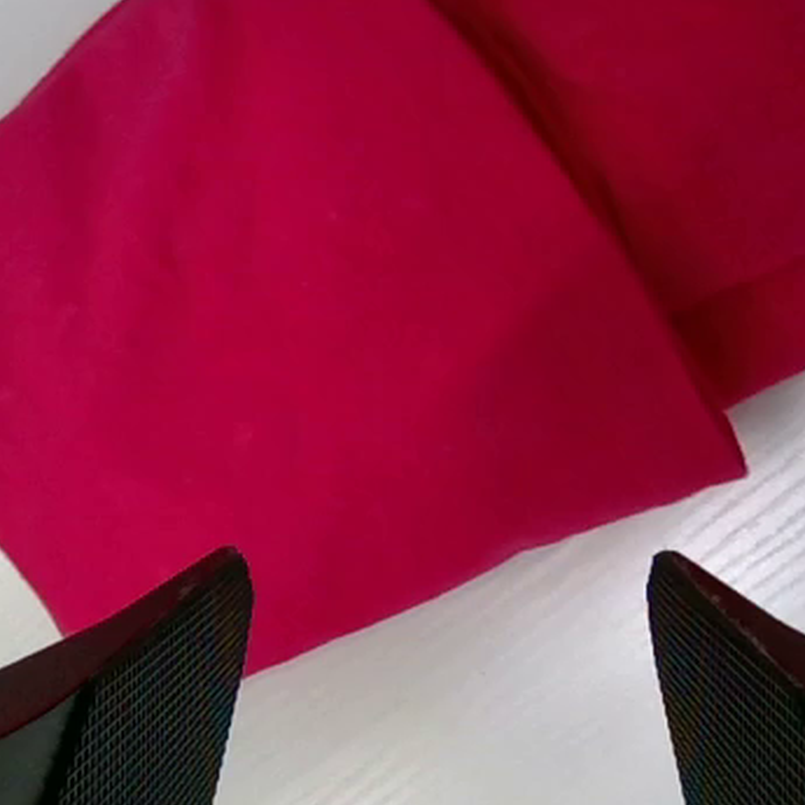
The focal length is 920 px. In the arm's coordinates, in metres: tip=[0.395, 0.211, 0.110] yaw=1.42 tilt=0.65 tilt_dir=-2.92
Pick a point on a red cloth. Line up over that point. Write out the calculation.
Red cloth: pixel (376, 267)
Spot straight below the gripper: (530, 455)
Gap right in the picture ≈ -0.037 m
Gap up in the picture ≈ 0.043 m
Picture right, in the arm's axes = (cos(yaw), sin(yaw)) = (cos(1.42), sin(1.42)) = (0.150, 0.989)
Picture up, in the arm's axes = (-sin(yaw), cos(yaw)) = (-0.989, 0.150)
Move = gap right * picture right + gap up * picture up = -0.037 * (0.150, 0.989) + 0.043 * (-0.989, 0.150) = (-0.048, -0.030) m
New position = tip + move = (0.395, 0.211) + (-0.048, -0.030) = (0.347, 0.181) m
Length of the move = sqrt((-0.048)^2 + (-0.030)^2) = 0.057 m
Lined up before moving (within 0.02 m)? 0.057 >= 0.02, so no
